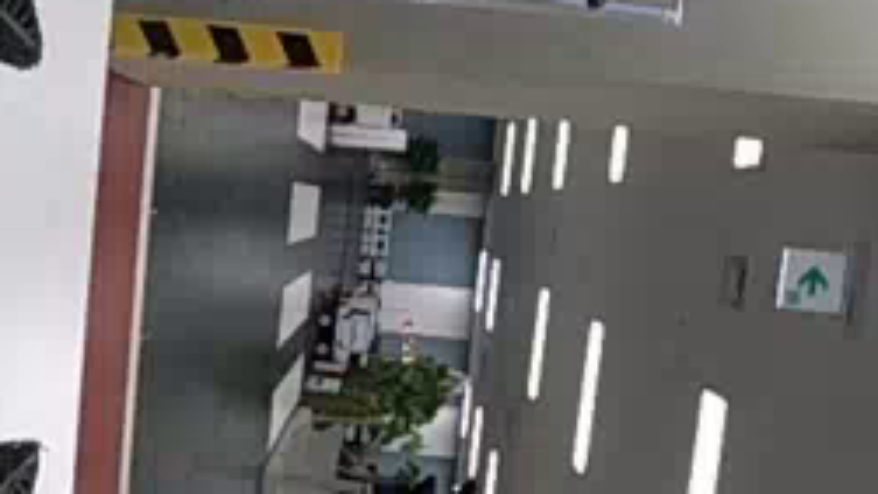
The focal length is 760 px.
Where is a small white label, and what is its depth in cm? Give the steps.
Pixel: (816, 268)
Edge pixels: (782, 279), (845, 284)
Size in the image = √((845 − 782)² + (284 − 279)²) = 63 px
Real size ≈ 22.9 cm
Distance = focal length × real size ÷ size in the image = 760 × 22.9 ÷ 63 = 276.3 cm
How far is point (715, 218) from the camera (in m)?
4.111
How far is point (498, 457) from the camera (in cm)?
942.7
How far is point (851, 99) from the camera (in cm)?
183.4
